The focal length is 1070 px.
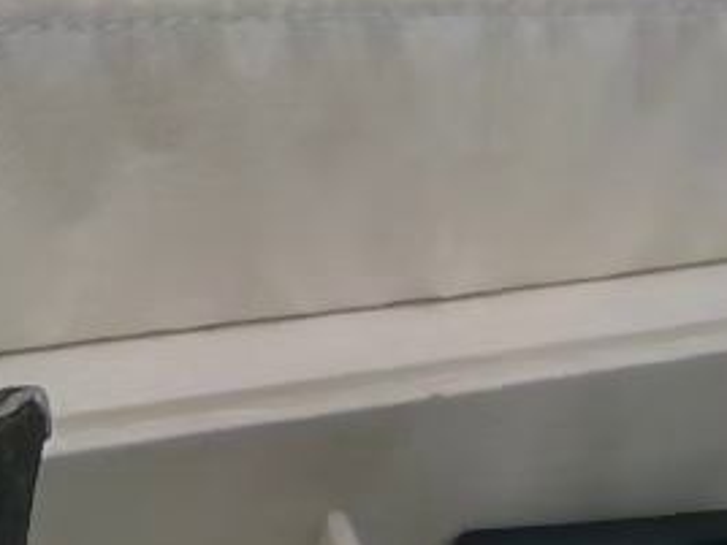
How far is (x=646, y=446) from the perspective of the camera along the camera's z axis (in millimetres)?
190

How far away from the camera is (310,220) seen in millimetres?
170

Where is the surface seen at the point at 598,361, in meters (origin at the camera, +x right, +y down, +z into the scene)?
(0.038, 0.015, 0.176)

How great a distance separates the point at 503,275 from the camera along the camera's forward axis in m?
0.19

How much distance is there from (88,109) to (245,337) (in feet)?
0.14

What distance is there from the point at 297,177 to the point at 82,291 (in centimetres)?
3.7

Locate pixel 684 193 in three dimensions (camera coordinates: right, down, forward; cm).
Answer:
(5.7, -1.4, 19.3)

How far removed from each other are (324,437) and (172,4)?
67mm

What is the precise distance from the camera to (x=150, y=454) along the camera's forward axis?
154mm

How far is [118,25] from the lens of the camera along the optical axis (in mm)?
147

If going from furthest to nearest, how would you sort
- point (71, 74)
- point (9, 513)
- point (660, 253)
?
point (660, 253) → point (71, 74) → point (9, 513)

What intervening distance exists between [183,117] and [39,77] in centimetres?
2.1

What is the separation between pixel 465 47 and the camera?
165 mm

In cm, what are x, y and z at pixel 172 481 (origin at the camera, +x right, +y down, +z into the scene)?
(-2.9, 3.1, 15.8)

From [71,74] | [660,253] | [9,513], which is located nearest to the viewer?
[9,513]

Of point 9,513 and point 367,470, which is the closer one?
point 9,513

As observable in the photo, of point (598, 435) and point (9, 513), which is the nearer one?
point (9, 513)

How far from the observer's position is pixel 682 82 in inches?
7.16

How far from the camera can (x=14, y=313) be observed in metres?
0.16

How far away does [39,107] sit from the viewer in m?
0.15

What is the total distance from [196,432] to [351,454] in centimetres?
2.6

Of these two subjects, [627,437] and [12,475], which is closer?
[12,475]

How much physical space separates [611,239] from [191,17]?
0.09 m
